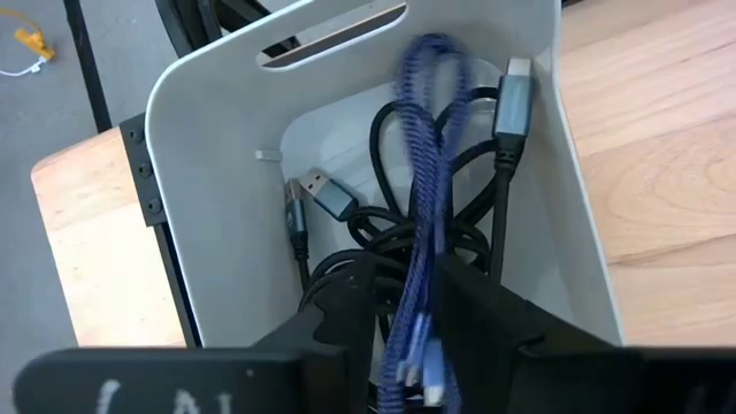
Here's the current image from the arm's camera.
Input: How far must I translate sideways so my jaws align with the coil at (421,247)?
Output: Probably 1.0 centimetres to the right.
Input: Depth of the coil at (421,247) from the viewer?
Output: About 14.7 centimetres from the camera.
